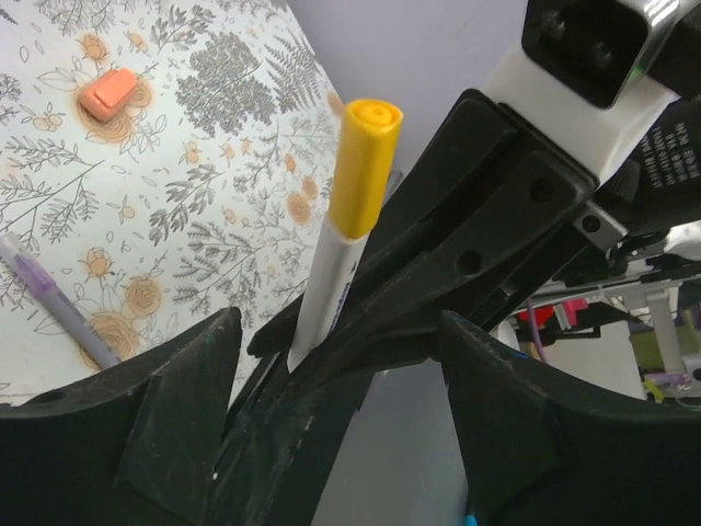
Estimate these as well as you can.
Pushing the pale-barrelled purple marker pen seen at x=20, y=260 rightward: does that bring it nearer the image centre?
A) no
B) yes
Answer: B)
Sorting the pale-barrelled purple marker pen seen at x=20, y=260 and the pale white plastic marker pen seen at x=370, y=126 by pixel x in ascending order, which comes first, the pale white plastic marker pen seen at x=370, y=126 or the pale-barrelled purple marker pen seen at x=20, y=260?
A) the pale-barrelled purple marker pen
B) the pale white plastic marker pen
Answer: A)
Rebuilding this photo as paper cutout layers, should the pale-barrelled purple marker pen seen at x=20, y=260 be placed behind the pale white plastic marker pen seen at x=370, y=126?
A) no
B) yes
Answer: B)
